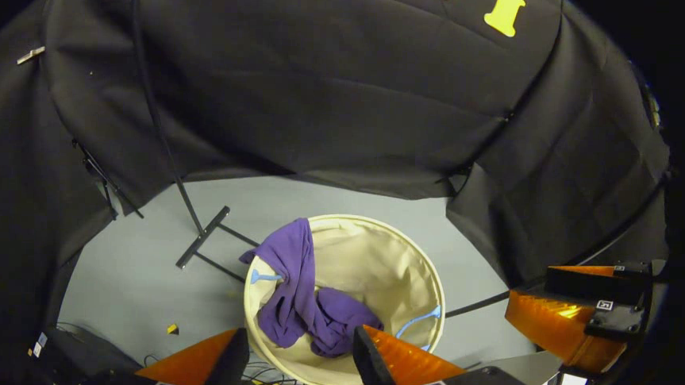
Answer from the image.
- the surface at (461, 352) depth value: 84 cm.
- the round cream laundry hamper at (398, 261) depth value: 57 cm.
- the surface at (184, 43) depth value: 48 cm.
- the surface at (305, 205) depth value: 106 cm.
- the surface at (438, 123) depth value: 91 cm.
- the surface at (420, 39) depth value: 60 cm.
